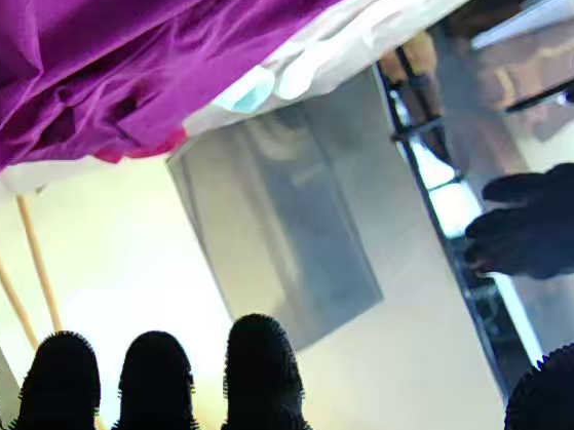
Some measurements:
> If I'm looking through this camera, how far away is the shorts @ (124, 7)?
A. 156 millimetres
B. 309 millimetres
B. 309 millimetres
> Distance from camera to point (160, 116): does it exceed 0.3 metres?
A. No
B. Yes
B. Yes
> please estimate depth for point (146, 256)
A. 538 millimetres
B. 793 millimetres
B. 793 millimetres
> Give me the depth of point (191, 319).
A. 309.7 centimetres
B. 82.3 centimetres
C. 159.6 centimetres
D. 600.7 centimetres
B. 82.3 centimetres
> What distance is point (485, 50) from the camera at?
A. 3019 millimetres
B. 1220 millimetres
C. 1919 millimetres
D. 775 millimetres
C. 1919 millimetres
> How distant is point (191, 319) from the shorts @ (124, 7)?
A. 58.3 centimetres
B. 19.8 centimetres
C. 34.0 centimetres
A. 58.3 centimetres
